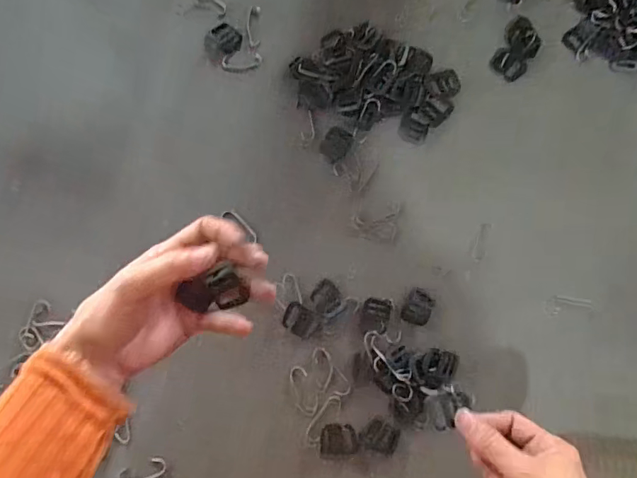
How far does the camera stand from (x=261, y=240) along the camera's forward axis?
45.1 cm

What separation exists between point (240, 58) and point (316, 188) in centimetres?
14.9

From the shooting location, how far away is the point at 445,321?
1.447 ft

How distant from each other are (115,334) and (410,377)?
0.250 m

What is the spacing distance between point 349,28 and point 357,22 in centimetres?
1.1

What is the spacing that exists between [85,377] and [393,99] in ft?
1.140

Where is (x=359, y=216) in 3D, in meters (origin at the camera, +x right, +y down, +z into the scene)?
(0.039, -0.021, 0.457)

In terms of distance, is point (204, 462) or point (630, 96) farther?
point (630, 96)

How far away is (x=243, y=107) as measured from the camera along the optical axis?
0.475m

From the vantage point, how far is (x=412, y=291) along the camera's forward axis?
44.6cm

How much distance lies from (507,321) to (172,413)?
0.312 metres

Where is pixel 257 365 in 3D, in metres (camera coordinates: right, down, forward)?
(-0.054, 0.113, 0.437)

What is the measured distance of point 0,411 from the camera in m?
0.275

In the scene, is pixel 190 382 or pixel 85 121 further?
pixel 85 121

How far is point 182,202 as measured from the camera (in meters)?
0.463

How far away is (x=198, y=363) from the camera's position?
1.421 ft

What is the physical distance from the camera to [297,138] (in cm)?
46.8

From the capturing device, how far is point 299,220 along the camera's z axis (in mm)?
457

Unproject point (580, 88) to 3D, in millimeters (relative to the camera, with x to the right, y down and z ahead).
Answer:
(257, -148, 479)

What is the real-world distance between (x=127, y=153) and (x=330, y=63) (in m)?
0.215
